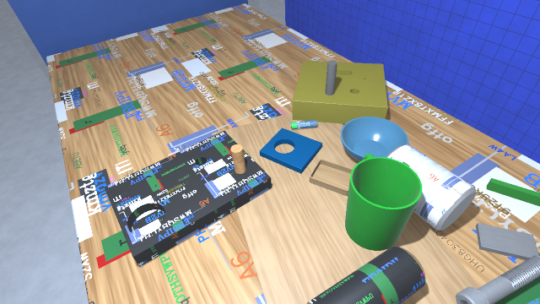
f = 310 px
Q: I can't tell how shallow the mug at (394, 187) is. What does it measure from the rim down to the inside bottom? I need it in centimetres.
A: 9.0
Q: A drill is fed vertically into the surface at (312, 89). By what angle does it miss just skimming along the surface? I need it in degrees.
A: 90
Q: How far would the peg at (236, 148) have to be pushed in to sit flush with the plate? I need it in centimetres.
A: 4.7
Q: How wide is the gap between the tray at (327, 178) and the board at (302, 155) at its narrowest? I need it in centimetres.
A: 1.5
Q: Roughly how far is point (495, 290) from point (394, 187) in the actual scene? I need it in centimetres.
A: 15.4
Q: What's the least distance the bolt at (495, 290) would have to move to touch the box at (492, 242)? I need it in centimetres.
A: 0.8
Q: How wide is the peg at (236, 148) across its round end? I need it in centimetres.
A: 1.8
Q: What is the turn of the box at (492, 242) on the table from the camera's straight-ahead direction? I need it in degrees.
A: 68
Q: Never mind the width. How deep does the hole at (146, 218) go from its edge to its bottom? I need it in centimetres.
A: 1.7
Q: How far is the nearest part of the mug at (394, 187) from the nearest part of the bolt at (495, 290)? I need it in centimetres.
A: 8.5
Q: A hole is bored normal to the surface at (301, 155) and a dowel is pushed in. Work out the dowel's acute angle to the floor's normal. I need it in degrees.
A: 0
